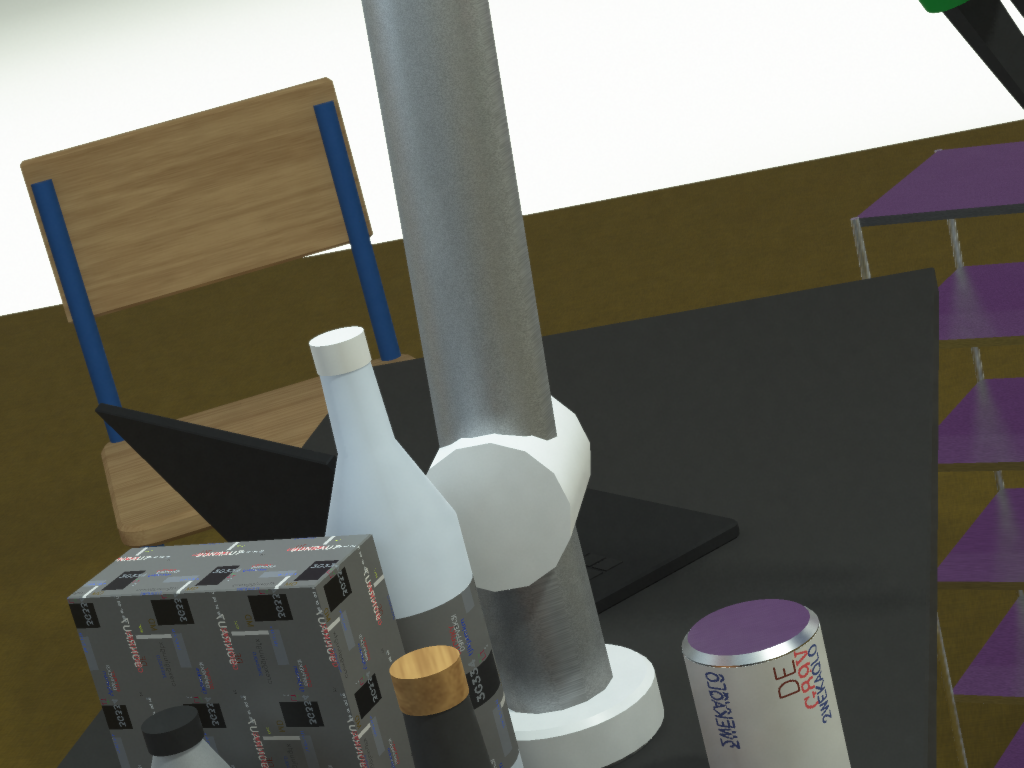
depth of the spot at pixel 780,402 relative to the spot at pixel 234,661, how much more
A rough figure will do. About 2 ft
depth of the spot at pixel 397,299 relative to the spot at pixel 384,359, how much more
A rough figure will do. About 7 ft
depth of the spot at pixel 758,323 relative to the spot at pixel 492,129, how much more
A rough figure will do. About 3 ft
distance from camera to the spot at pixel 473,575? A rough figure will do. About 4 ft
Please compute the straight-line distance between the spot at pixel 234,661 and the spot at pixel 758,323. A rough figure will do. About 3 ft
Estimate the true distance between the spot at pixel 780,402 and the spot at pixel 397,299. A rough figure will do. About 11 ft
